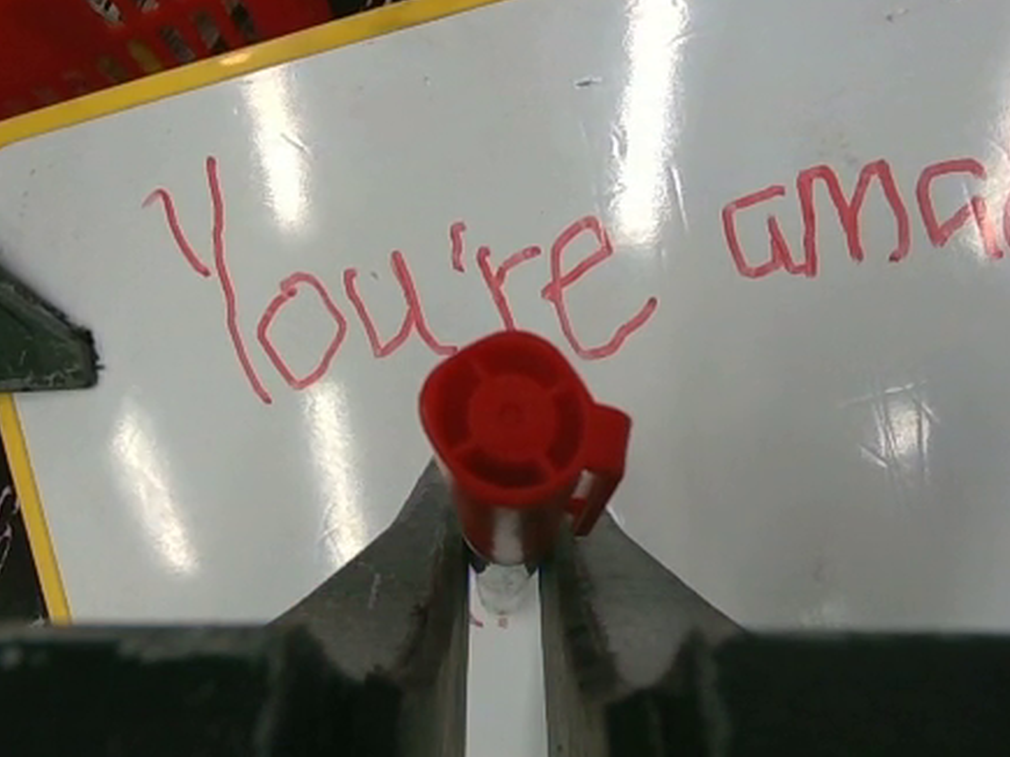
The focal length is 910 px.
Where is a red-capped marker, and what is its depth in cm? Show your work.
Position in the image: (530, 453)
Edge pixels: (451, 484), (593, 400)
Size in the image = √((593 - 451)² + (484 - 400)²) = 165 px
Physical size ≈ 1.3 cm
Depth = focal length × physical size / size in the image = 910 × 1.3 / 165 = 7.2 cm
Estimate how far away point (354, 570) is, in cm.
9.6
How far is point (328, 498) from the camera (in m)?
0.229
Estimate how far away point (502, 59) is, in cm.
20.5
